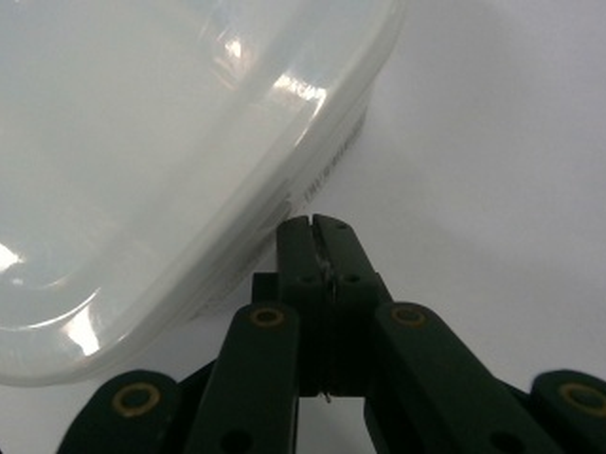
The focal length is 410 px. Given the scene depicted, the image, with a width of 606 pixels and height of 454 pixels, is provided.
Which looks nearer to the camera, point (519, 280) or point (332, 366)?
point (332, 366)

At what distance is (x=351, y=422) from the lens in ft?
0.40

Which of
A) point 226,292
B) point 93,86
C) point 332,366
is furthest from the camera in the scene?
point 93,86

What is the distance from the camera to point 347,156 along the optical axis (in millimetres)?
130

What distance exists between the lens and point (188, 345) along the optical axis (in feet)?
0.39

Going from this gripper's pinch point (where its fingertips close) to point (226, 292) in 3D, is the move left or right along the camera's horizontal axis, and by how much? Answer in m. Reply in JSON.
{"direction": "left", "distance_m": 0.023}

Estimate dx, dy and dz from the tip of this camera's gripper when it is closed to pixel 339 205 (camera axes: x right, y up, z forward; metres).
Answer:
(0.010, 0.013, 0.017)

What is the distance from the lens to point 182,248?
112 mm

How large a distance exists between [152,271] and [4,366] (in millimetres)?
70

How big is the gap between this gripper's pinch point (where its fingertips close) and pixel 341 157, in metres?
0.03

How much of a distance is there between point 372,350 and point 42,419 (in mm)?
122

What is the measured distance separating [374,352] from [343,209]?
6.5 cm

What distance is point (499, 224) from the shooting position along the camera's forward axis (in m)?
0.12

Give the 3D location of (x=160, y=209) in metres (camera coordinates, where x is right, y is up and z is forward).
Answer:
(-0.042, 0.005, 0.118)

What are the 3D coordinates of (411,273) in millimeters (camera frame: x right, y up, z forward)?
(32, -14, 125)

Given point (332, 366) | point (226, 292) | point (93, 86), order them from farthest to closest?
point (93, 86) → point (226, 292) → point (332, 366)

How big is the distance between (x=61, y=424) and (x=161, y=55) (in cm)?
13.0

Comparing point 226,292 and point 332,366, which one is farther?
point 226,292

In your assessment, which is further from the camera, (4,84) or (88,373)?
(4,84)

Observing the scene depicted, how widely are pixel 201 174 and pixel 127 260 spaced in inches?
1.28

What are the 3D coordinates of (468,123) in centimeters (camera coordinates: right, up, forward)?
(5.0, 3.2, 12.9)

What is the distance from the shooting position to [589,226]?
0.12 metres

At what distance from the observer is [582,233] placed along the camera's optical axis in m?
0.12

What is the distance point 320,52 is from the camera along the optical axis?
0.385 feet

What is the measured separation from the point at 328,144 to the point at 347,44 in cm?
2.9

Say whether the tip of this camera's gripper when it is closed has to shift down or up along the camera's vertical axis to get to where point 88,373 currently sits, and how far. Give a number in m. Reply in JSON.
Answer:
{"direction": "down", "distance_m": 0.036}

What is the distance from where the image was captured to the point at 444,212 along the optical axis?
126 mm
